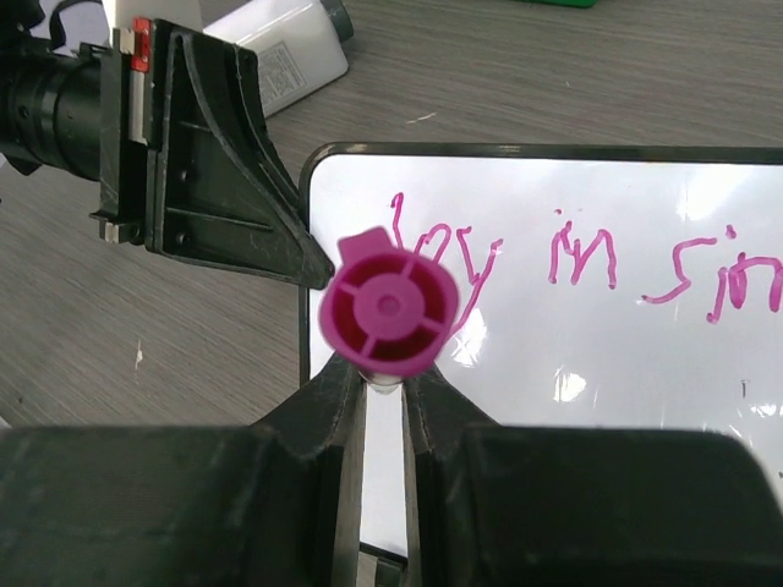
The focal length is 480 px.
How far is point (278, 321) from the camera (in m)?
0.35
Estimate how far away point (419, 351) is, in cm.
6.2
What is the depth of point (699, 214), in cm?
16.7
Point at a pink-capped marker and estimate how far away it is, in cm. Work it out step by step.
Position in the image: (389, 303)
Edge pixels: (334, 277), (443, 346)
Size in pixels = sqrt((443 - 334)^2 + (346 - 277)^2) = 129 px
Real size ≈ 1.6 cm
Distance from the camera = focal length * real size / size in pixels = 480 * 1.6 / 129 = 6.0 cm
